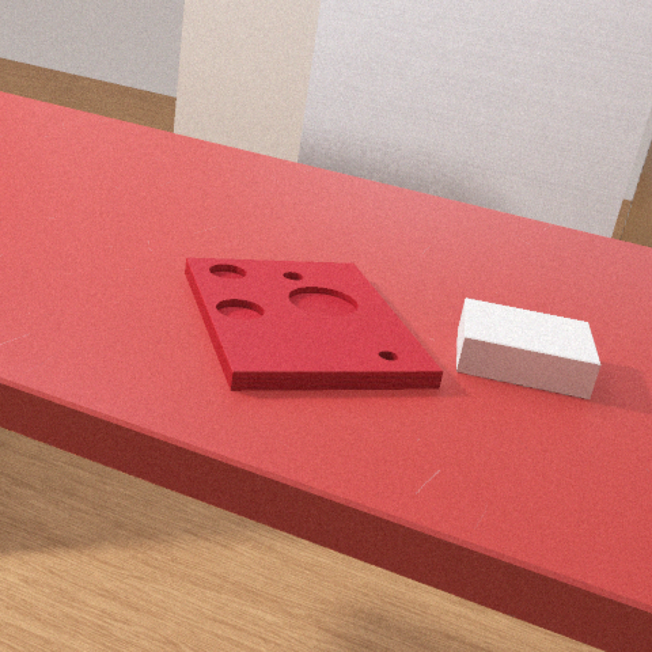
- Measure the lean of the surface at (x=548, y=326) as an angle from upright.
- 90°
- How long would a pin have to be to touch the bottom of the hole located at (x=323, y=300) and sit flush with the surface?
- 0.5 centimeters
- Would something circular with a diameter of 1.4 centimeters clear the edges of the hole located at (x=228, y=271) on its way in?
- yes
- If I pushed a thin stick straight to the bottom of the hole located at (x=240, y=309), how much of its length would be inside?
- 0.6 centimeters
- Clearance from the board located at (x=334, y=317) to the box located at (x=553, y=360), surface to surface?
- 1.9 centimeters
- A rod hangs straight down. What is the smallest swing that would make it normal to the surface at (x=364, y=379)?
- 90°
